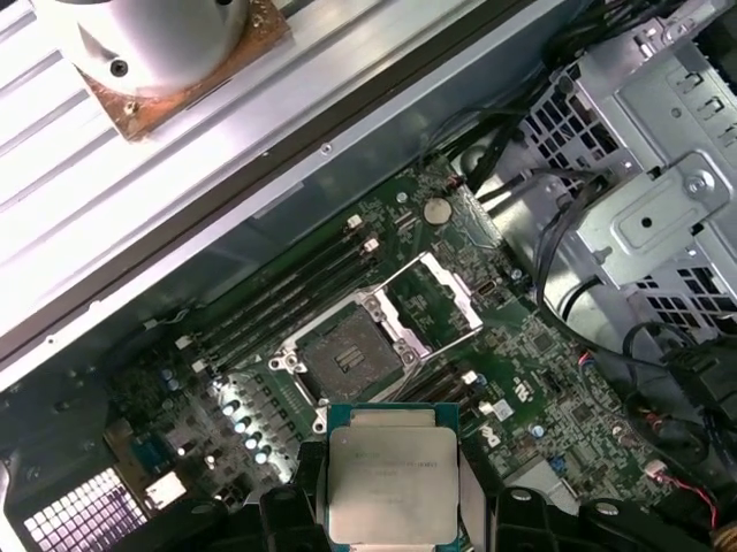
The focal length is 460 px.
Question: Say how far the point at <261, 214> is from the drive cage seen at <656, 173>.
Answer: ~8.8 inches

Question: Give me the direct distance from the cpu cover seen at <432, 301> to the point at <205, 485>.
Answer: ~8.3 inches

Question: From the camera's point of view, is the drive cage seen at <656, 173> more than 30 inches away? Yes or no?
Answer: No

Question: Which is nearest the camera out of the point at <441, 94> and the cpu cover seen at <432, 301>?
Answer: The point at <441, 94>

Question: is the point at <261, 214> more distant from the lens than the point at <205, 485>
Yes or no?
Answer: No

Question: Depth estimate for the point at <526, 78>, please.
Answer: ~13.1 inches

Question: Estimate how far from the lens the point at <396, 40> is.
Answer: ~14.2 inches

